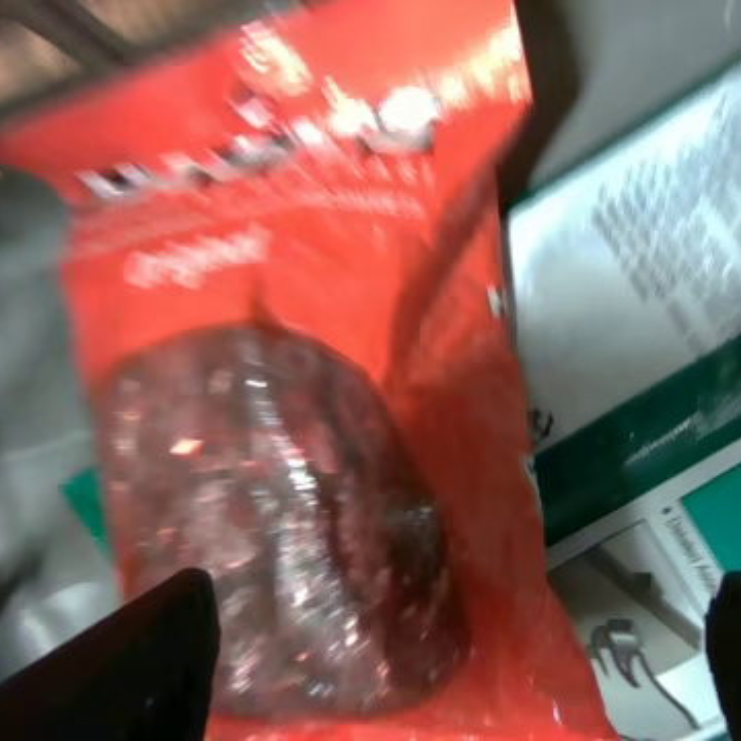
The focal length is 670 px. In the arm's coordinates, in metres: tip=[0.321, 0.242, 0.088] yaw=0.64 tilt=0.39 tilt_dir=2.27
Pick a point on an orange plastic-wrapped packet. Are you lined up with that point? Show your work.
Orange plastic-wrapped packet: pixel (268, 171)
Spot straight below the gripper: (457, 527)
Gap right in the picture ≈ -0.040 m
Gap up in the picture ≈ 0.071 m
Picture right, in the arm's axes = (cos(yaw), sin(yaw)) = (cos(0.64), sin(0.64)) = (0.802, 0.597)
Picture up, in the arm's axes = (-sin(yaw), cos(yaw)) = (-0.597, 0.802)
Move = gap right · picture right + gap up · picture up = -0.040 · (0.802, 0.597) + 0.071 · (-0.597, 0.802) = (-0.074, 0.033) m
Goal = tip + move = (0.321, 0.242) + (-0.074, 0.033) = (0.247, 0.275) m
Distance to move = √((-0.074)² + 0.033²) = 0.081 m
Lined up (within 0.02 m)? 0.081 ≥ 0.02, so no
